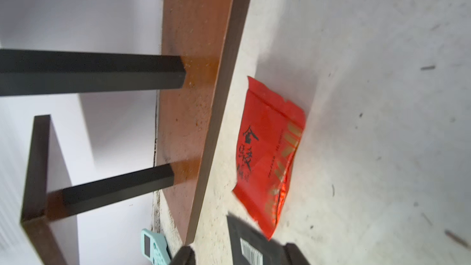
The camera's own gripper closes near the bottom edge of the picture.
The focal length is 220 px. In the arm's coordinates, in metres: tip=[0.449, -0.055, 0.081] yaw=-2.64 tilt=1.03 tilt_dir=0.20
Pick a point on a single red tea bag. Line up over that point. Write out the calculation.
Single red tea bag: at (268, 159)
Where the gripper would land: (328, 212)
Offset right in the image ≈ -0.039 m
Offset up in the image ≈ 0.022 m
Image right, in the arm's axes = (cos(yaw), sin(yaw)) = (cos(-2.64), sin(-2.64)) = (-0.877, -0.481)
Image up, in the arm's axes = (-sin(yaw), cos(yaw)) = (0.481, -0.877)
Move = offset right × image right + offset up × image up = -0.039 × (-0.877, -0.481) + 0.022 × (0.481, -0.877) = (0.045, -0.001) m
New position = tip + move = (0.449, -0.055) + (0.045, -0.001) = (0.494, -0.056) m
Distance to move = √(0.045² + (-0.001)²) = 0.045 m
Lined up before moving (within 0.02 m)? 0.045 ≥ 0.02, so no
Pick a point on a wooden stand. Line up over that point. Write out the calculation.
Wooden stand: at (198, 79)
Where the gripper would land: (328, 212)
Offset right in the image ≈ -0.135 m
Offset up in the image ≈ 0.074 m
Image right, in the arm's axes = (cos(yaw), sin(yaw)) = (cos(-2.64), sin(-2.64)) = (-0.877, -0.481)
Image up, in the arm's axes = (-sin(yaw), cos(yaw)) = (0.481, -0.877)
Move = offset right × image right + offset up × image up = -0.135 × (-0.877, -0.481) + 0.074 × (0.481, -0.877) = (0.154, 0.000) m
New position = tip + move = (0.449, -0.055) + (0.154, 0.000) = (0.603, -0.055) m
Distance to move = √(0.154² + 0.000²) = 0.154 m
Lined up before moving (within 0.02 m)? 0.154 ≥ 0.02, so no
